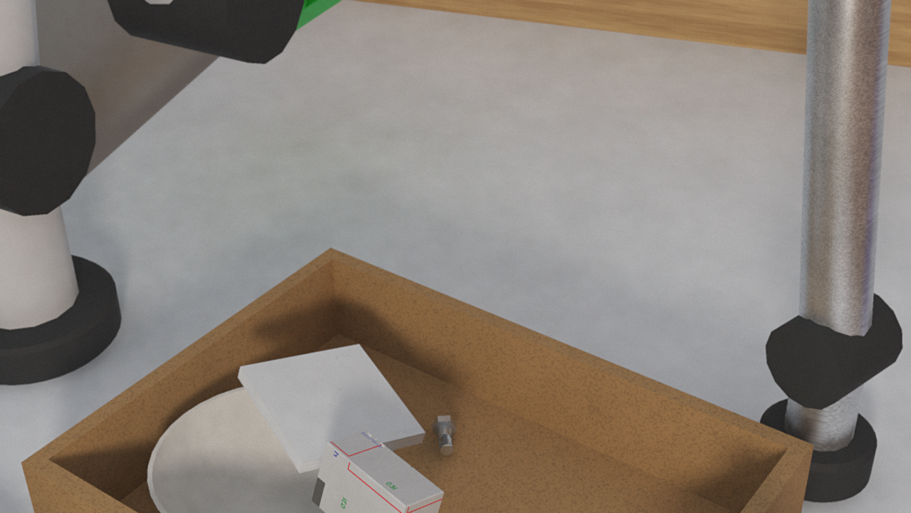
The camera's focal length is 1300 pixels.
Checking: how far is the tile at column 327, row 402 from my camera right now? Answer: about 0.859 m
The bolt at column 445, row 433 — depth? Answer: about 0.927 m
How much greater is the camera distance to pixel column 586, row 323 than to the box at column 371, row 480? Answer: about 0.301 m
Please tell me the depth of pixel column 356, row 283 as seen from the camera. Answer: about 1.005 m
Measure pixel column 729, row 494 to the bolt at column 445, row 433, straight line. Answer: about 0.201 m
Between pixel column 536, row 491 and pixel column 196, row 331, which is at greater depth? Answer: pixel column 196, row 331
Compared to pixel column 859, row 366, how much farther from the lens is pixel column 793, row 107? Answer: about 0.545 m
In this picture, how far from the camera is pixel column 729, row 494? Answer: about 0.872 m
